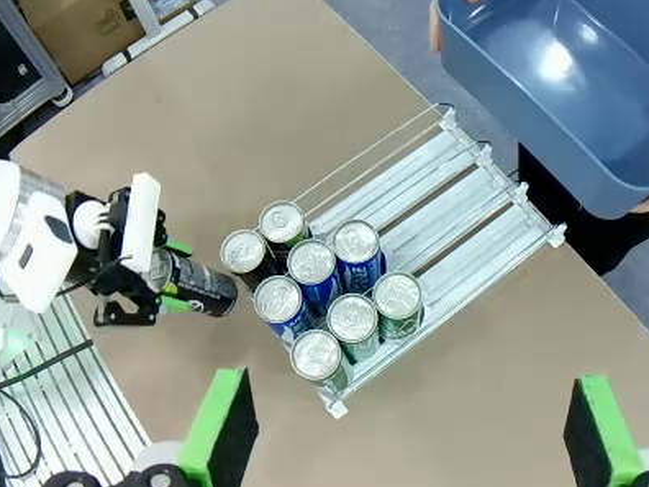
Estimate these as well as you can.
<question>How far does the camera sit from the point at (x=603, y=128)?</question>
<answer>21.8 in</answer>
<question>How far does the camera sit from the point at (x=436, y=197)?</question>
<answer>30.9 in</answer>
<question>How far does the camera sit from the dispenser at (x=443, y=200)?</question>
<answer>30.8 in</answer>
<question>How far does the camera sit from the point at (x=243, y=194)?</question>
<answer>32.8 in</answer>
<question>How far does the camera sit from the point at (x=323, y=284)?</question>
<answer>24.7 in</answer>
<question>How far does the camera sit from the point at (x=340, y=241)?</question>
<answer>25.0 in</answer>
